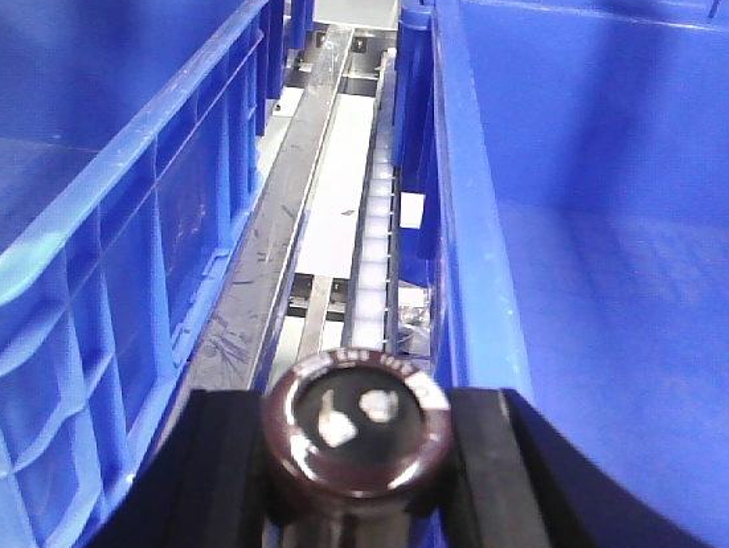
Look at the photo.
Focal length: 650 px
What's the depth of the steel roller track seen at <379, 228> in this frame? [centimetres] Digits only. 51.6
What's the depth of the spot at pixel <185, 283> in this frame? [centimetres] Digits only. 39.5
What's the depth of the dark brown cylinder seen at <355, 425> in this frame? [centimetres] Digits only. 9.5
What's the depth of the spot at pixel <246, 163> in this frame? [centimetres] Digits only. 49.9
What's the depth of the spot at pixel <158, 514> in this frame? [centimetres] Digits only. 8.0
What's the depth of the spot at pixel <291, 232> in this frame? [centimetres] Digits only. 48.4
